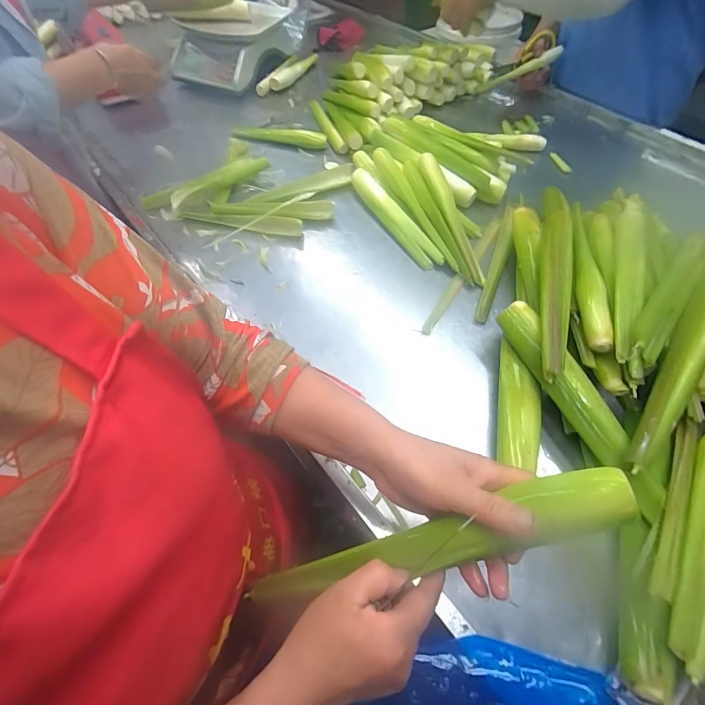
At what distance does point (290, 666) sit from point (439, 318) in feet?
1.539

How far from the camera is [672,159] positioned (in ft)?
2.696

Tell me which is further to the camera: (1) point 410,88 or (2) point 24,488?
(1) point 410,88

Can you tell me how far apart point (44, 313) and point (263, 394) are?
0.563 feet

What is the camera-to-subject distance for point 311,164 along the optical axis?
858 millimetres

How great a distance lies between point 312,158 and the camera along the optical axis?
0.853 m

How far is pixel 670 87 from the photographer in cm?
86.5

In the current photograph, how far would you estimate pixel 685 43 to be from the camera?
2.521 feet

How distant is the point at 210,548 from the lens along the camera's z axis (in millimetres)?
231

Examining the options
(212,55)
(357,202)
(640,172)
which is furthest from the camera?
(212,55)

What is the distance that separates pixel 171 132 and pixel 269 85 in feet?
1.004

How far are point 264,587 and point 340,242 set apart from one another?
0.556 m

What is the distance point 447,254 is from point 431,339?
179 millimetres

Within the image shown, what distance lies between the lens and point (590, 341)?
461 millimetres

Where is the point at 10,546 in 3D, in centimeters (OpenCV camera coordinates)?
(-13.6, 7.7, 14.4)

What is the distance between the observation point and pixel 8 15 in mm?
538

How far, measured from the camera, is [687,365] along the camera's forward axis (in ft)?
1.418

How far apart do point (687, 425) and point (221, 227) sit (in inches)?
31.04

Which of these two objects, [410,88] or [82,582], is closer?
[82,582]

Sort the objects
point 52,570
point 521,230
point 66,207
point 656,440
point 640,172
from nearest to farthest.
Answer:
point 52,570
point 66,207
point 656,440
point 521,230
point 640,172

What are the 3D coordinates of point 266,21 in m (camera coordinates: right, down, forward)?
(-0.234, -0.905, 0.992)

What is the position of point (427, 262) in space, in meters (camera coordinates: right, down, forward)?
(0.133, -0.159, 0.643)

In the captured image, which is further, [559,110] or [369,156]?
[559,110]
